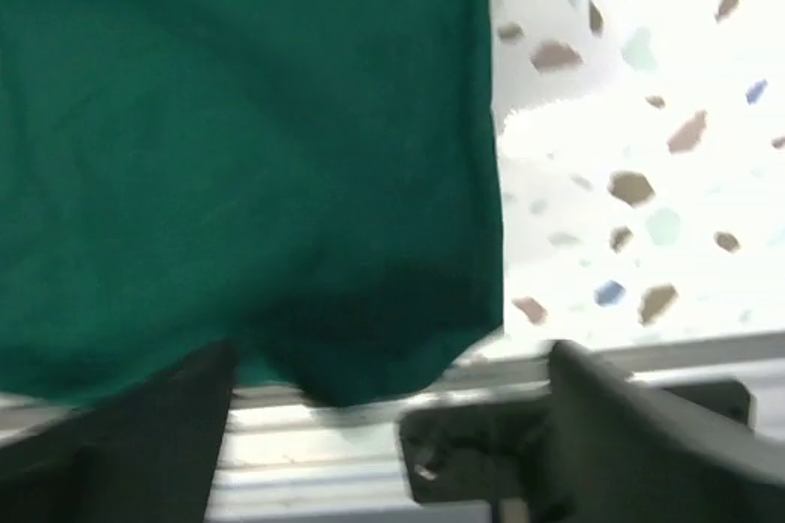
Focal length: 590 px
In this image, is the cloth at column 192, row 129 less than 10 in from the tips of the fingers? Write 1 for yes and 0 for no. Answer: 1
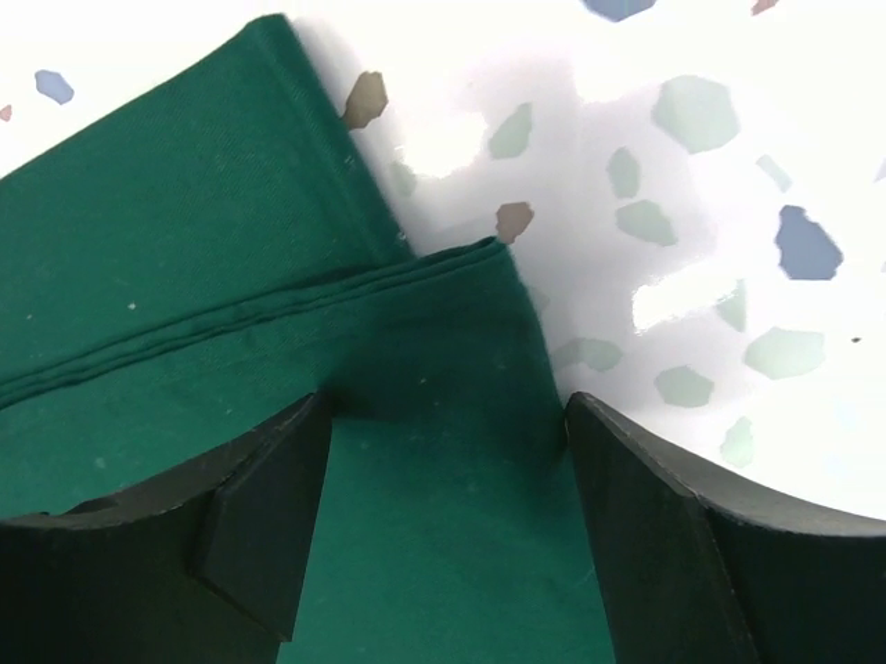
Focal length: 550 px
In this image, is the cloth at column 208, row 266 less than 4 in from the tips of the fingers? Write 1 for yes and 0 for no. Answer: 1
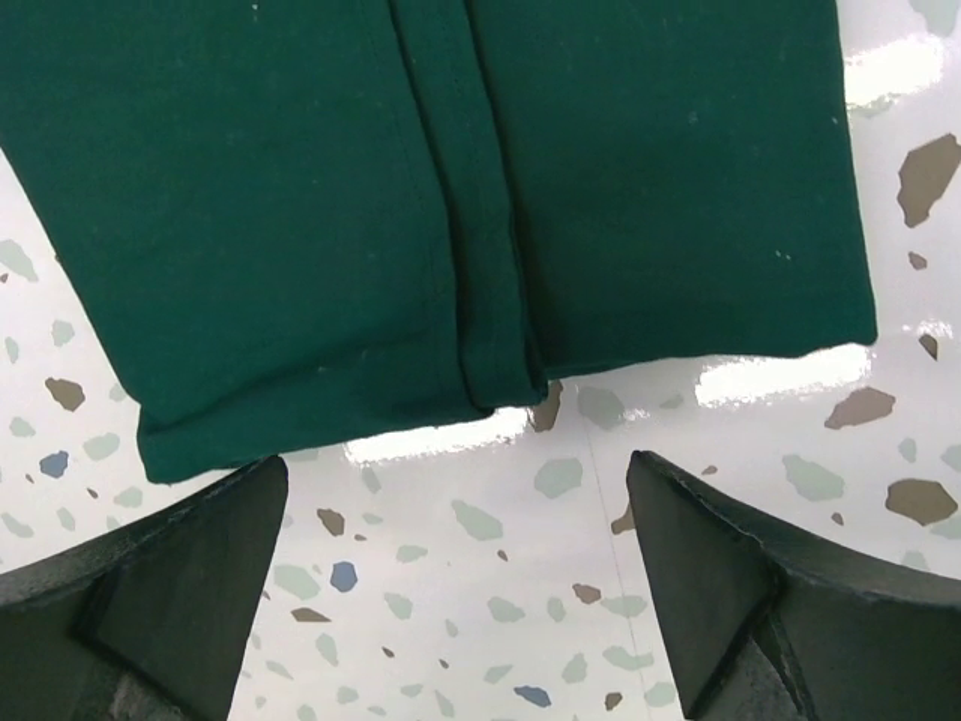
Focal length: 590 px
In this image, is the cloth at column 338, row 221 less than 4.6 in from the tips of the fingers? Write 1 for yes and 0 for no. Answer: 1
